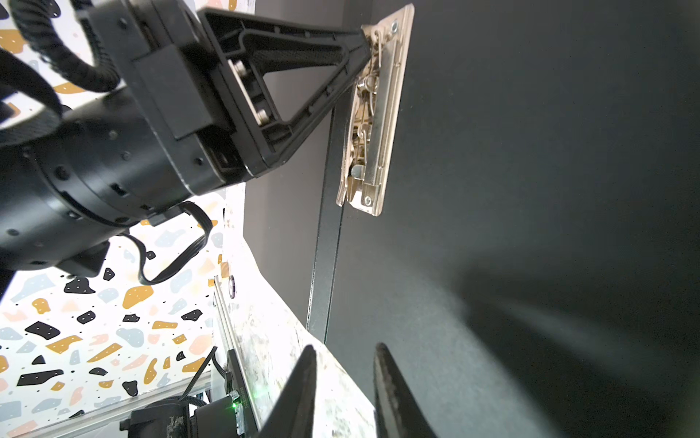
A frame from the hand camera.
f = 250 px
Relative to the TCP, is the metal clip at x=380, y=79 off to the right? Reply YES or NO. YES
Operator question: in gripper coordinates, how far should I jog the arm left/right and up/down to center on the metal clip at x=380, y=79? The gripper should go 0.022 metres right and 0.090 metres up.
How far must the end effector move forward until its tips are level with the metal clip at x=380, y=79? 0.090 metres in the pointing direction.
